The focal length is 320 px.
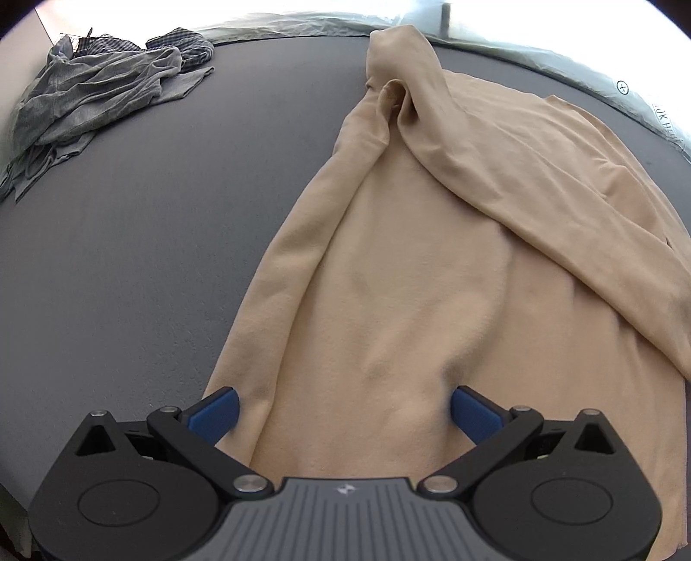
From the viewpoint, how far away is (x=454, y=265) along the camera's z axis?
178 mm

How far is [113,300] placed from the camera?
0.619 feet

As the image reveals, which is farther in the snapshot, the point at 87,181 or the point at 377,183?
the point at 87,181

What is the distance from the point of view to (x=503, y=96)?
0.29 meters

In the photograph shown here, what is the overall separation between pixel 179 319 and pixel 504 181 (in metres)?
0.24

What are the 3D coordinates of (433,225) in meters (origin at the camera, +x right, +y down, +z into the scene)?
(0.056, -0.054, 0.191)

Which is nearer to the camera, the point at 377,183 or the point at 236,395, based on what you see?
the point at 236,395

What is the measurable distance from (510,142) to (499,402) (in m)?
0.23

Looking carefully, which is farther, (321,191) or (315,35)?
(315,35)

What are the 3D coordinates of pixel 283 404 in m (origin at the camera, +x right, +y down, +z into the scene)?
(-0.029, 0.044, 0.149)

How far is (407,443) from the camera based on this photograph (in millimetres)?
134

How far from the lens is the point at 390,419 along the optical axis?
14.0 cm

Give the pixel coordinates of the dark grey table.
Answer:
[129,241]

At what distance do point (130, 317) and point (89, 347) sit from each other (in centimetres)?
4.2

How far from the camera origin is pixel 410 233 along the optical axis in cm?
18.9

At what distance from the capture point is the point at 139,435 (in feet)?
0.26

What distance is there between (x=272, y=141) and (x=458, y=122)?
0.17 metres

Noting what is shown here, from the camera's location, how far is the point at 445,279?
17.4 centimetres
